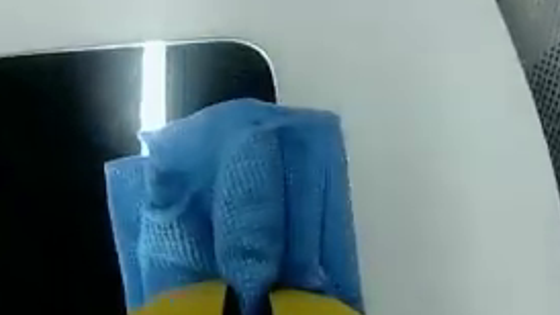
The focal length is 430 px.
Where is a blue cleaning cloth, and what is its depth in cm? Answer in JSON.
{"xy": [234, 199], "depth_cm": 11.5}
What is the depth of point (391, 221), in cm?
14.2
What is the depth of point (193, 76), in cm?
16.3
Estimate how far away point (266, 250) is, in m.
0.111
